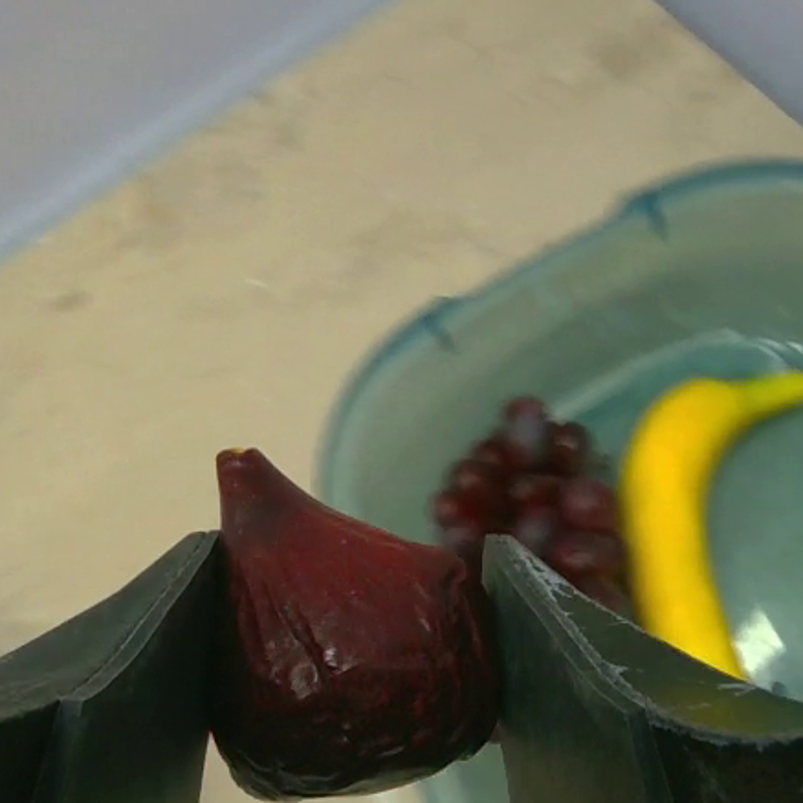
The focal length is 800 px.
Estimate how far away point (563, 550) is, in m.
0.289
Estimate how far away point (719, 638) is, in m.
0.295
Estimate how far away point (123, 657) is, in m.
0.081
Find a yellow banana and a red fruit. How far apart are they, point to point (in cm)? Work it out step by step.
Yellow banana: at (706, 409), depth ≈ 32.6 cm
Red fruit: at (356, 675), depth ≈ 10.8 cm
Gap in the image plane ≈ 14.6 cm
Depth gap = 32.6 - 10.8 = 21.8 cm
Total distance = sqrt(gap in the image plane^2 + depth gap^2) = sqrt(14.6^2 + 21.8^2) = 26.2 cm
